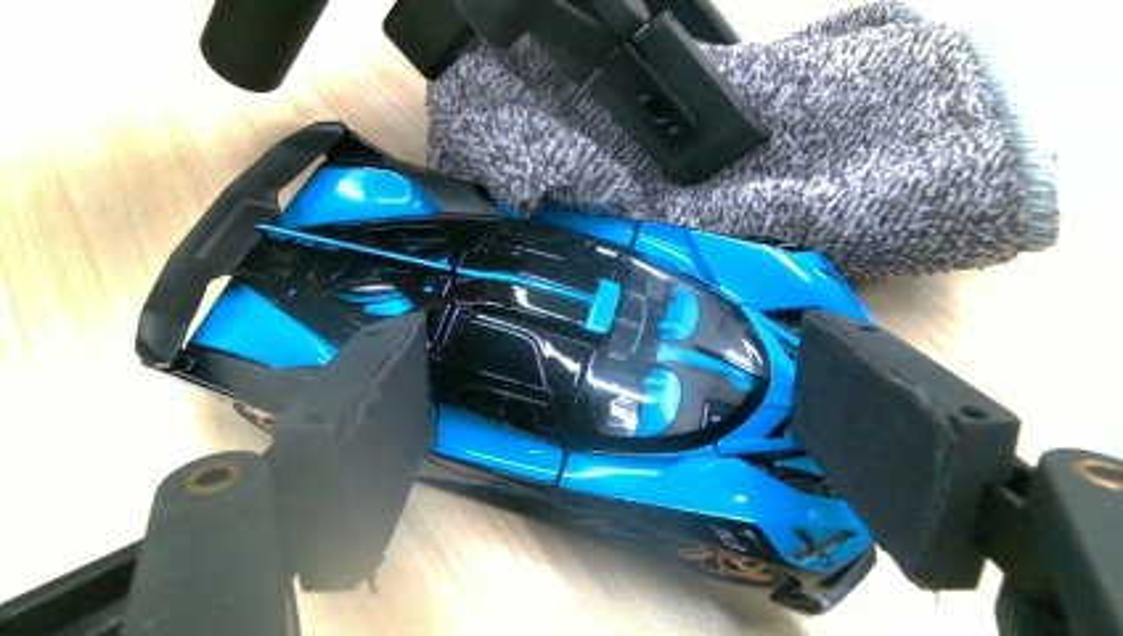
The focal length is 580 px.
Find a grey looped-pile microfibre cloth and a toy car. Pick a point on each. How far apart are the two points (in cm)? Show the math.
Grey looped-pile microfibre cloth: at (899, 178), depth ~ 12.2 cm
Toy car: at (613, 324), depth ~ 10.4 cm
Difference across the image ~ 7.0 cm
Depth difference = 12.2 - 10.4 = 1.8 cm
Straight-line distance = sqrt(difference across the image**2 + depth difference**2) = sqrt(7.0**2 + 1.8**2) = 7.2 cm
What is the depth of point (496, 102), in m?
0.134
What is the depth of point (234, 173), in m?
0.181
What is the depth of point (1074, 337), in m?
0.134
